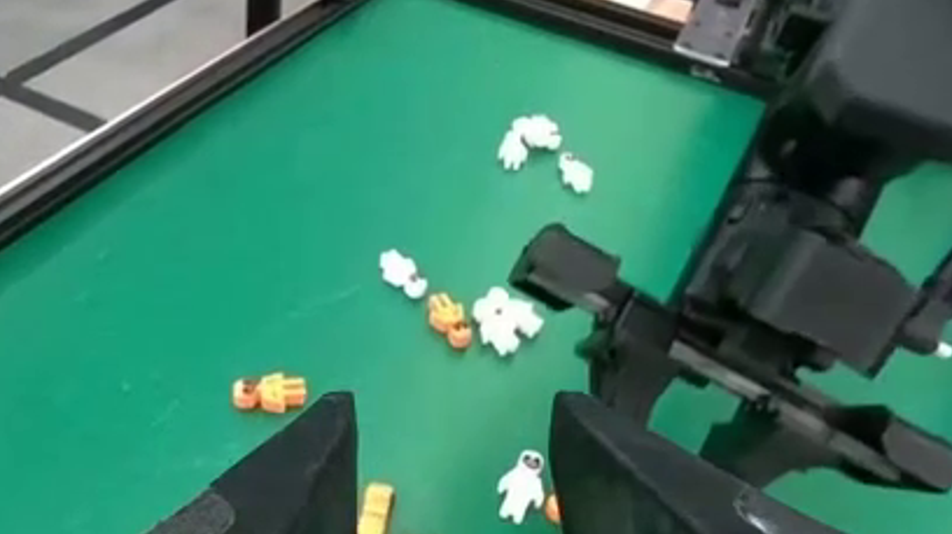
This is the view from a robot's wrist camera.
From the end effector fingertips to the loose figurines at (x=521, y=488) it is 10.3 in.
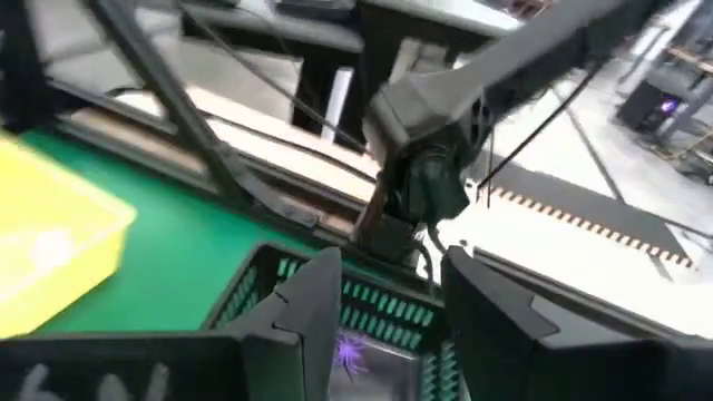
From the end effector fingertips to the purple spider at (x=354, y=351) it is 6.7 in.
